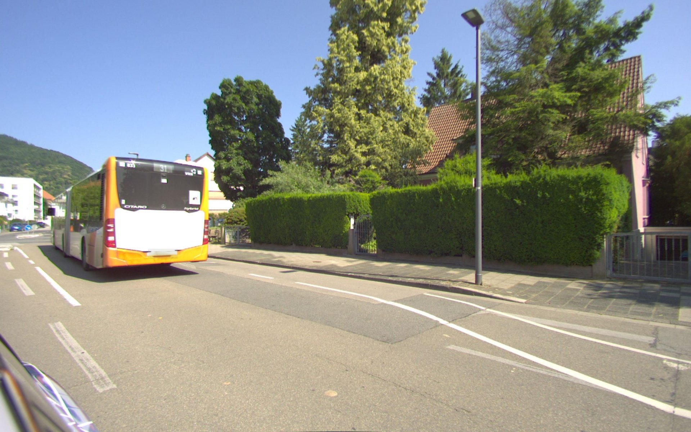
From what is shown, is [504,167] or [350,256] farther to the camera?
[504,167]

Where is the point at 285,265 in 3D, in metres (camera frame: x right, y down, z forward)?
(-1.79, 1.60, 11.73)

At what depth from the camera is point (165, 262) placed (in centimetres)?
881

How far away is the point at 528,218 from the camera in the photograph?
9145 millimetres

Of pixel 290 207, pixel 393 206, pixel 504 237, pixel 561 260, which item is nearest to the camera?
pixel 561 260

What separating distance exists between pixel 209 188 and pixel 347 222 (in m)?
5.73

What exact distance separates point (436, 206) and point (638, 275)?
5.00m

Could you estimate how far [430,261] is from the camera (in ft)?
36.9

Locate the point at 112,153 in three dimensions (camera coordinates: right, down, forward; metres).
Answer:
(-5.37, -1.39, 8.46)

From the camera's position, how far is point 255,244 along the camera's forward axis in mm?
18440

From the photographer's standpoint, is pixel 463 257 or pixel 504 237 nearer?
pixel 504 237

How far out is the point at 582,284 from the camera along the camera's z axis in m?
7.52

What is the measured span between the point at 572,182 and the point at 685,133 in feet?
78.9

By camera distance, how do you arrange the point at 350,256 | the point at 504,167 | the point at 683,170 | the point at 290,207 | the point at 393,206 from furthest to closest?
the point at 683,170 > the point at 504,167 > the point at 290,207 > the point at 350,256 > the point at 393,206

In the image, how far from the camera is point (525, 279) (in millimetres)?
8248

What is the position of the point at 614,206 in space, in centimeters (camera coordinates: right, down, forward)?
(619, -19, 811)

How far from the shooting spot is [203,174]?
953 cm

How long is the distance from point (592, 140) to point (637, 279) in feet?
24.7

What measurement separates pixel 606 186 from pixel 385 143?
13.4 metres

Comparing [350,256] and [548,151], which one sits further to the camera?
[548,151]

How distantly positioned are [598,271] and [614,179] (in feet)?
6.87

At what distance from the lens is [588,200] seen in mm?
8275

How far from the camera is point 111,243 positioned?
8123 mm
